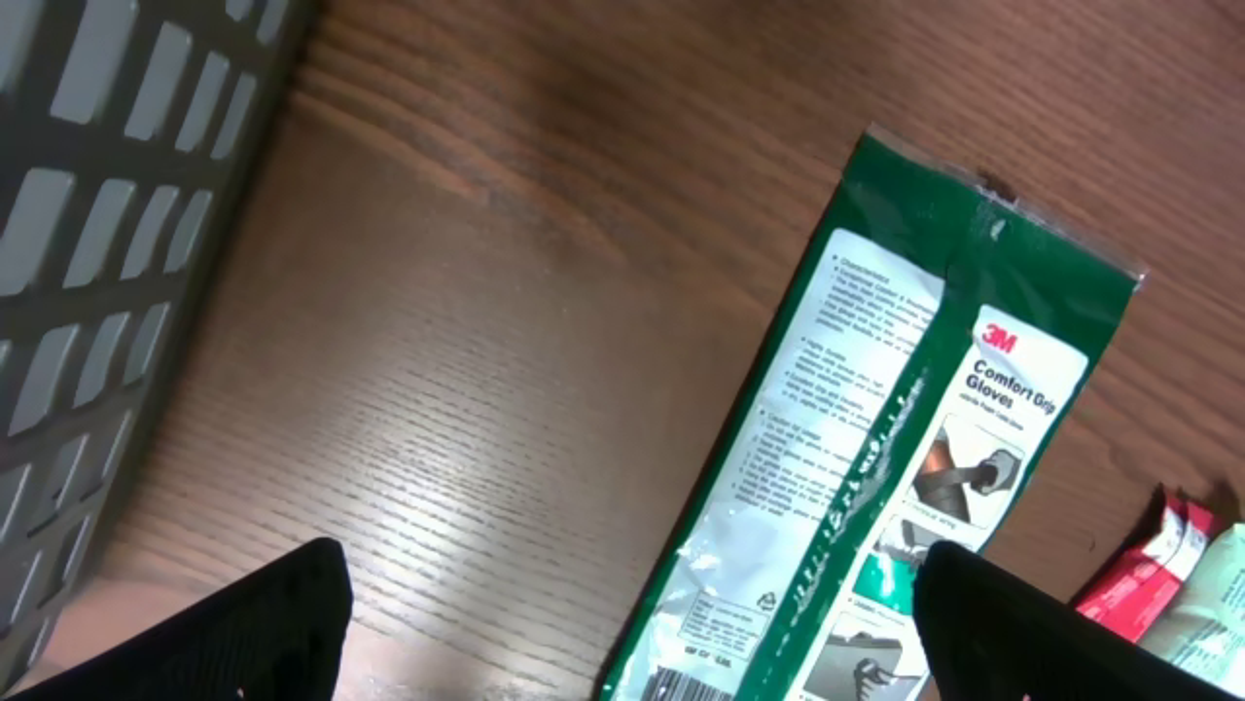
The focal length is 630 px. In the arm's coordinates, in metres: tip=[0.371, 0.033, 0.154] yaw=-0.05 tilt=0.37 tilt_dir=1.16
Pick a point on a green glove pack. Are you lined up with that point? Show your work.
Green glove pack: pixel (876, 468)
Where the gripper would land: (569, 392)
Offset right in the picture ≈ 0.125 m
Offset up in the picture ≈ -0.030 m
Picture right, in the arm's axes = (cos(yaw), sin(yaw)) = (cos(-0.05), sin(-0.05)) = (0.999, -0.050)
Picture up, in the arm's axes = (-sin(yaw), cos(yaw)) = (0.050, 0.999)
Move = offset right × picture right + offset up × picture up = 0.125 × (0.999, -0.050) + (-0.030) × (0.050, 0.999) = (0.123, -0.036) m
Goal = tip + move = (0.371, 0.033) + (0.123, -0.036) = (0.494, -0.003) m
Length of the move = √(0.123² + (-0.036)²) = 0.128 m
Lined up (within 0.02 m)? 0.128 ≥ 0.02, so no
